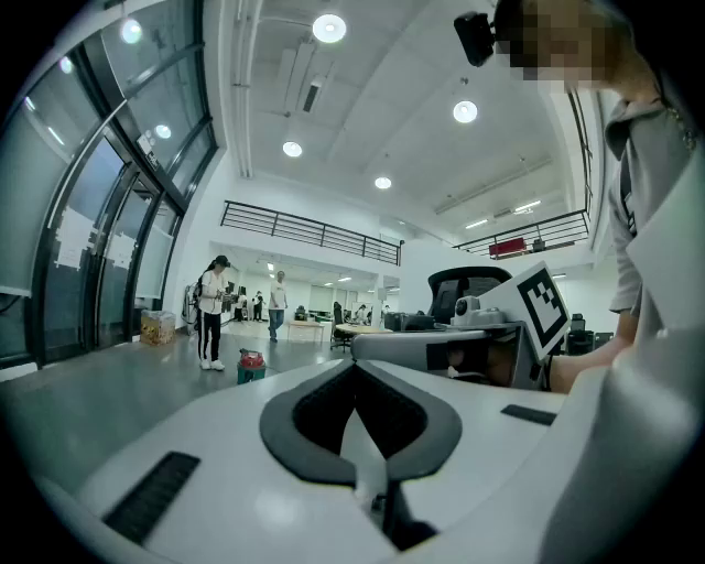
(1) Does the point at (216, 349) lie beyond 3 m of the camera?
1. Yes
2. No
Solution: 2.
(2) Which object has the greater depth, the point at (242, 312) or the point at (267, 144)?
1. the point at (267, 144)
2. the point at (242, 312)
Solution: 2.
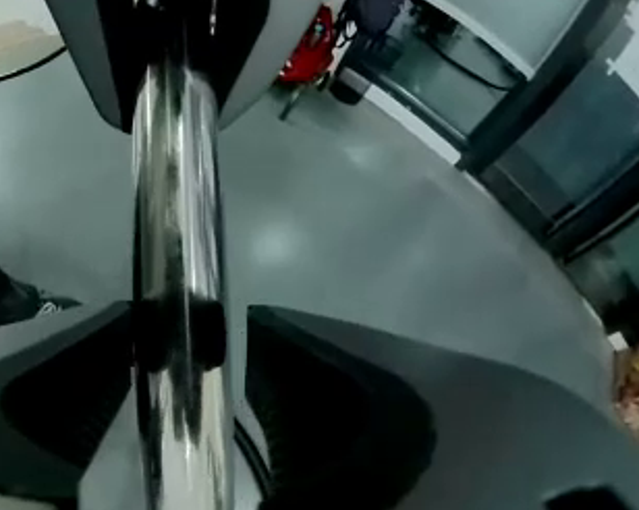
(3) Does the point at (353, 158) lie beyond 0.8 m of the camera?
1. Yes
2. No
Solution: 1.
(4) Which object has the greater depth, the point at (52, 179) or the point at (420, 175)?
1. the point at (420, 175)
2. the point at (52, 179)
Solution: 1.
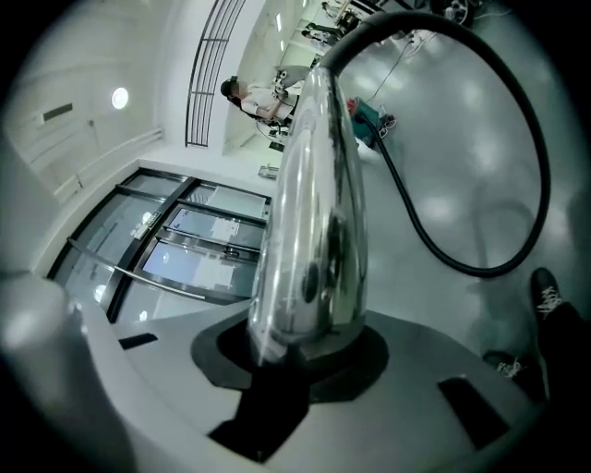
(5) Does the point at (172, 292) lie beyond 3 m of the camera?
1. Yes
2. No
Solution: 2.
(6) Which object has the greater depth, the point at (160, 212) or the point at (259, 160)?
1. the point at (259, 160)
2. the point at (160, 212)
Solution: 1.
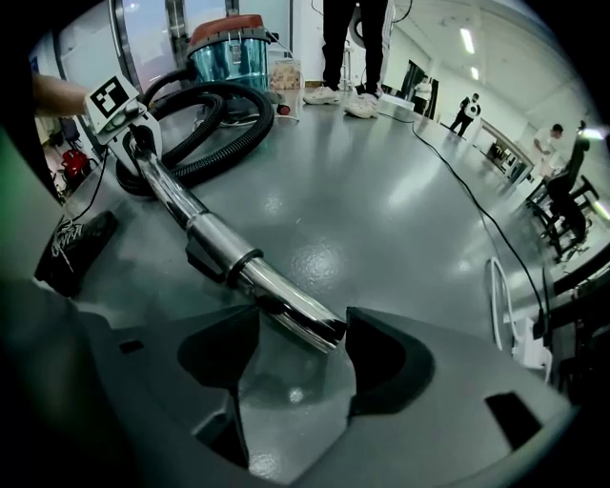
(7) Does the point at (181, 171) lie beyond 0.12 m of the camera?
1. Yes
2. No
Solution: 1.
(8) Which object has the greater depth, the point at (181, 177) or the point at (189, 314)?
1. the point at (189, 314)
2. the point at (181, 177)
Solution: 2.
